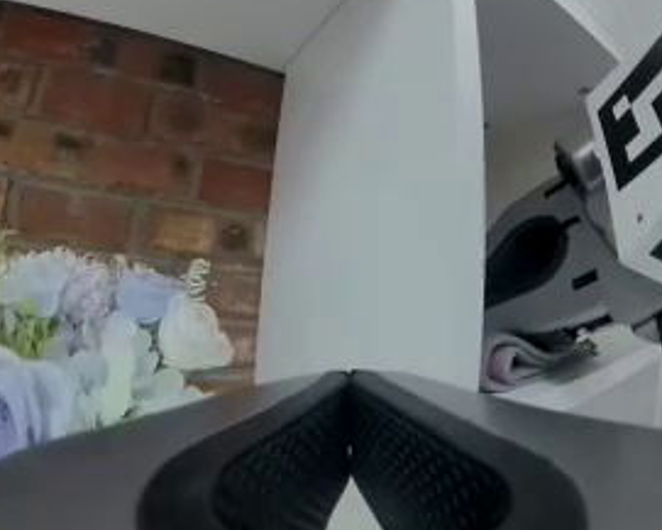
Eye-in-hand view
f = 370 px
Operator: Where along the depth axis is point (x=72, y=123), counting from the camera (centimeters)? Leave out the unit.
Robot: 30.6
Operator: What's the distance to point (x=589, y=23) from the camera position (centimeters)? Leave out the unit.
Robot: 20.4
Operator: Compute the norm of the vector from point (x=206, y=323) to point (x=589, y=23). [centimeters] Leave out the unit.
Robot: 33.3
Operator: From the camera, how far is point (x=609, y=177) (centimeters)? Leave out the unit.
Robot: 11.4
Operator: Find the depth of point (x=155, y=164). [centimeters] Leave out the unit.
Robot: 35.1
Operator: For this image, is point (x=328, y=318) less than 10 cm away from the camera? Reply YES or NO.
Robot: NO
